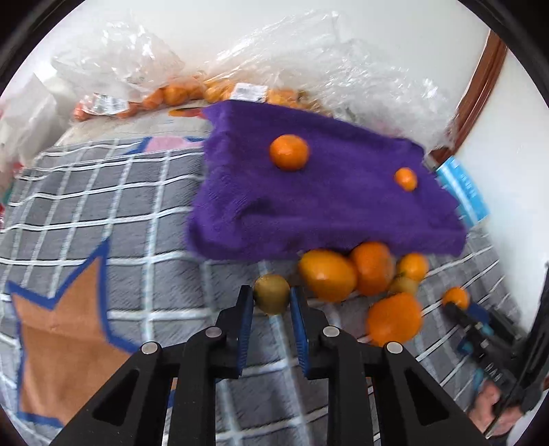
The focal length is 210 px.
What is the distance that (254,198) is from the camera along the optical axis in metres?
0.125

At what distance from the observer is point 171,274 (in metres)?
0.123

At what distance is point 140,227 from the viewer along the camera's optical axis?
138mm

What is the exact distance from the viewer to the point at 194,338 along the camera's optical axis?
7.0 cm

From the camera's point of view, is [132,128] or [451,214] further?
[451,214]

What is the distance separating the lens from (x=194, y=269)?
0.427ft

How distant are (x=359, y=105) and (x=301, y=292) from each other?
1.116ft

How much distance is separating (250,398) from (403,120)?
1.495 ft

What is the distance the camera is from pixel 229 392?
0.093m

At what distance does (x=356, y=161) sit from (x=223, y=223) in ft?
0.753

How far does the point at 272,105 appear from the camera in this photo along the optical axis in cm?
23.7

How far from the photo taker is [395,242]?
161 millimetres

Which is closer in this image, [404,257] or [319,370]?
[319,370]

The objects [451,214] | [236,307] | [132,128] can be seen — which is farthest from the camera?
[451,214]

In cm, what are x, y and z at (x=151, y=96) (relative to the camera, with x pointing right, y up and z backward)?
(-18.2, 21.7, -22.8)

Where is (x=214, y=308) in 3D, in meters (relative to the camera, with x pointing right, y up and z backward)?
(-0.035, -0.043, -0.122)

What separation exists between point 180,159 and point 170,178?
3.1cm
